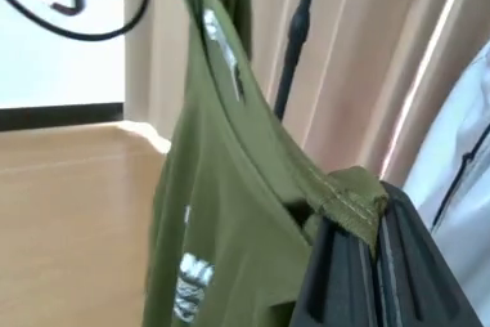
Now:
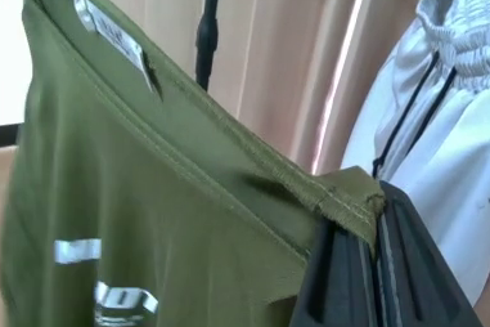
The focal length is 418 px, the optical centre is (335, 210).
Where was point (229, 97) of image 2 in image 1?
[309, 88]
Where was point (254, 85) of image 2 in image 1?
[337, 77]
